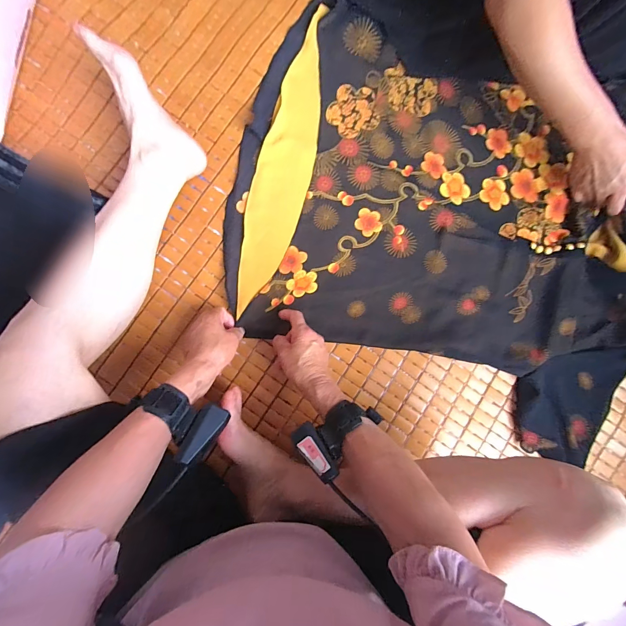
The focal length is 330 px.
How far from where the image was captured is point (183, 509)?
0.45 meters

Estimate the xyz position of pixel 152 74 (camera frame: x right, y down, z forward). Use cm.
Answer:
(-26.4, -39.2, 56.1)

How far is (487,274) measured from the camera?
55.0 cm

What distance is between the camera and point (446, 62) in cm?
58.4

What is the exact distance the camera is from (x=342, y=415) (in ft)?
1.25

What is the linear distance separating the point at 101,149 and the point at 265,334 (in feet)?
1.32

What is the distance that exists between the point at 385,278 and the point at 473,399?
24.5 centimetres

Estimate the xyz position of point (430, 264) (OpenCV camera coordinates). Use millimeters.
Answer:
(198, -80, 546)

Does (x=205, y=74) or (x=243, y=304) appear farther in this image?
(x=205, y=74)

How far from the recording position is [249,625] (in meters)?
0.23

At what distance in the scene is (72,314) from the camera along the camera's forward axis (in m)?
0.39

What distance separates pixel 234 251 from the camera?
53.2 cm

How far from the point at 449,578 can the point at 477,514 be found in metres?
0.09

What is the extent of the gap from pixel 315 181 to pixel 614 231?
51.5 cm

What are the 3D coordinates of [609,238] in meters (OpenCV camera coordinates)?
(0.507, -0.127, 0.550)

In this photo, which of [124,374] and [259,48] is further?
[259,48]

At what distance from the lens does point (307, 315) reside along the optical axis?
53.5 centimetres

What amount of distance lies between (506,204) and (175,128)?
55.0 centimetres

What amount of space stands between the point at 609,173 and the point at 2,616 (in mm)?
793

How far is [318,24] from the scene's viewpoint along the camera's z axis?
57.5 centimetres

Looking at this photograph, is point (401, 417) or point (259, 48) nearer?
point (401, 417)
